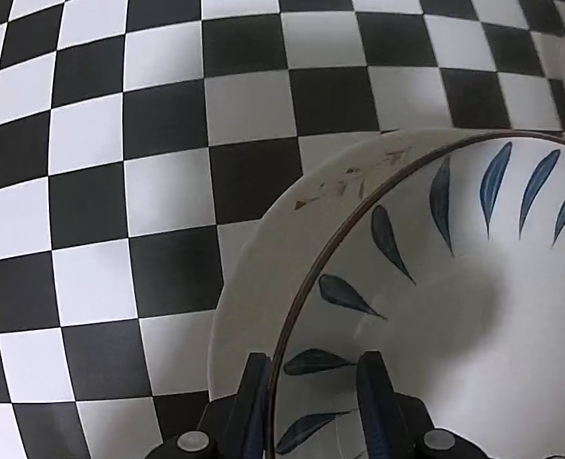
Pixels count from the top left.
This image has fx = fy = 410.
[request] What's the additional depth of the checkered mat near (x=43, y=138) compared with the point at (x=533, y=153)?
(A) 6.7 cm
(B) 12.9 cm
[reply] (A) 6.7 cm
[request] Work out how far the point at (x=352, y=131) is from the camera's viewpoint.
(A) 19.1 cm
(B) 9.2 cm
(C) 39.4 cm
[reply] (A) 19.1 cm
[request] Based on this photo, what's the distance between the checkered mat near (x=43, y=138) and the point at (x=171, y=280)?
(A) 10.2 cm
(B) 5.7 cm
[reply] (A) 10.2 cm
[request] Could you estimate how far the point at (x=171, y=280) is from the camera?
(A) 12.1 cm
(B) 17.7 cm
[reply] (B) 17.7 cm
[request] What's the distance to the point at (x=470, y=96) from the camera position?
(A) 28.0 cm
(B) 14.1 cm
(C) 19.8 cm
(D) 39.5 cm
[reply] (C) 19.8 cm
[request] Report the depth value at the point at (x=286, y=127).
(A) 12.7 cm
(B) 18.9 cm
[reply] (B) 18.9 cm
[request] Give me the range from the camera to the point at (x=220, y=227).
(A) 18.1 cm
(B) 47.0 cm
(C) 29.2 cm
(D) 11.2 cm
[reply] (A) 18.1 cm
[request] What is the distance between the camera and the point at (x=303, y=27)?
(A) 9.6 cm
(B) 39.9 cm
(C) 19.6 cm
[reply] (C) 19.6 cm
